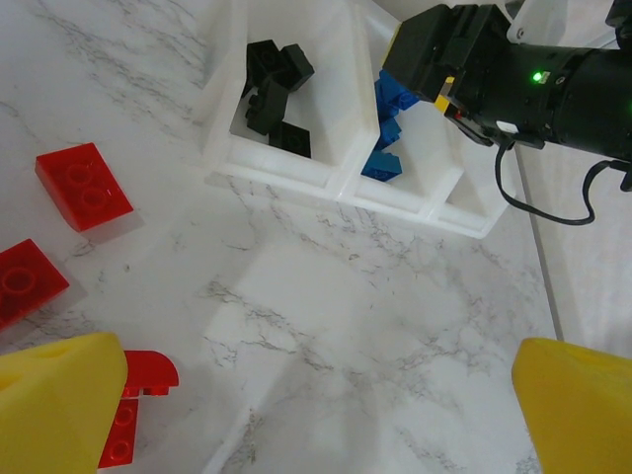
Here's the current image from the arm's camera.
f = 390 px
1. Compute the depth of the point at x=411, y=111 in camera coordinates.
about 0.43 m
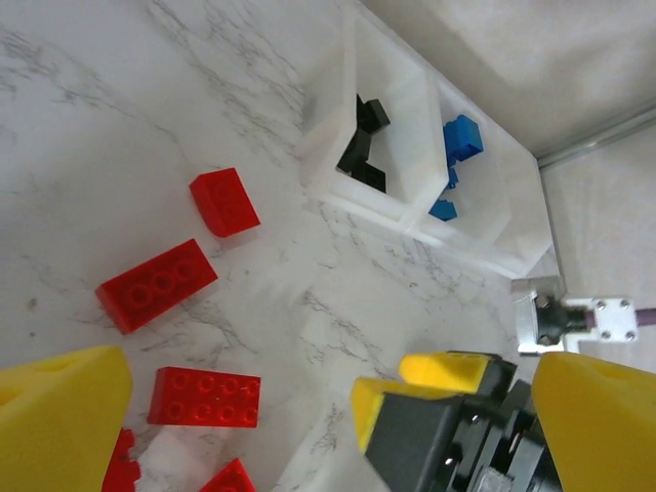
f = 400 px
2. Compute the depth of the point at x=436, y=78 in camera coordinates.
about 0.44 m
